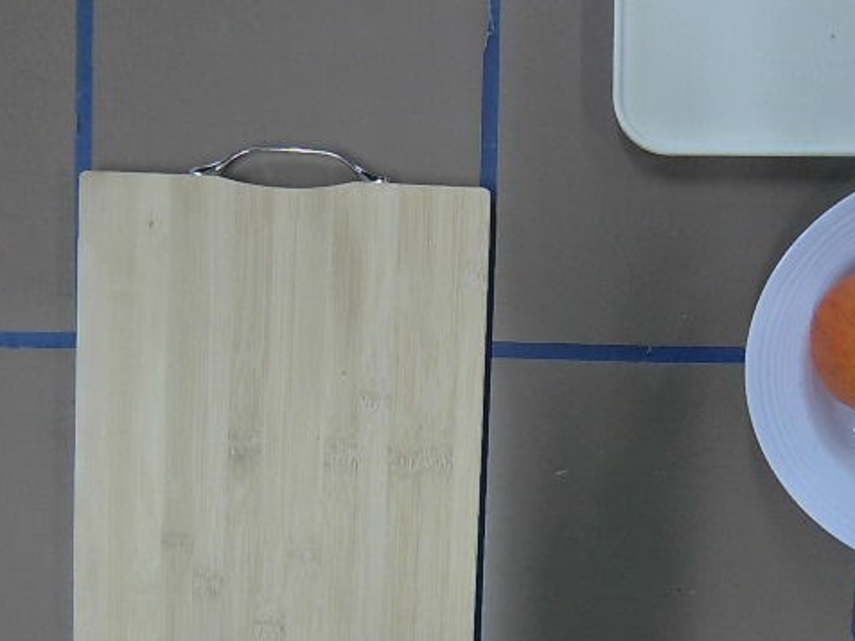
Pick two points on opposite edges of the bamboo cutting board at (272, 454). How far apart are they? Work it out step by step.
Actual size ≈ 24.2 cm
Edges: (77, 447), (479, 462)
Apparent size = sqrt((479 - 77)^2 + (462 - 447)^2) = 402 px
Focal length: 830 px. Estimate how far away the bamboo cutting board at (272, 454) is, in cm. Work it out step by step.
Distance = focal length * actual size / apparent size = 830 * 24.2 / 402 = 50.0 cm
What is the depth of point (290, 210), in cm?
49.2
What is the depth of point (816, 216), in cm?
50.8
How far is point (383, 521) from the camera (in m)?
0.50
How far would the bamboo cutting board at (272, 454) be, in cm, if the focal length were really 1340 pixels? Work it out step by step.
Distance = focal length * actual size / apparent size = 1340 * 24.2 / 402 = 80.7 cm
